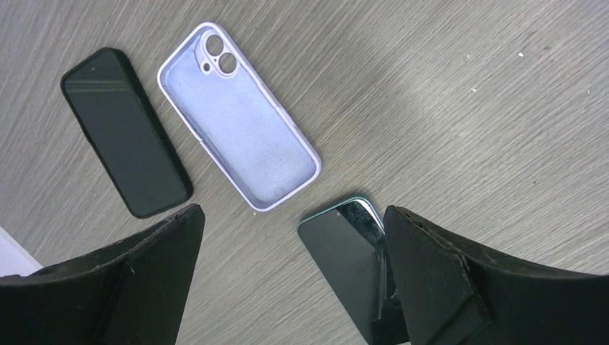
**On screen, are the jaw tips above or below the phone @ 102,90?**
below

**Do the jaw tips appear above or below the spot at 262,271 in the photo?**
above

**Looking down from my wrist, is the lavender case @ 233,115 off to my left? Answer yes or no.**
yes

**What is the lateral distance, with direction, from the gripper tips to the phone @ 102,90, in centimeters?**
left 17.8

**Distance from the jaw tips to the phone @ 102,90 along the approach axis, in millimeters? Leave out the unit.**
153

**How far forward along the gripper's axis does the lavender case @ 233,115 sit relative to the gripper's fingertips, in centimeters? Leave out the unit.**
12.5

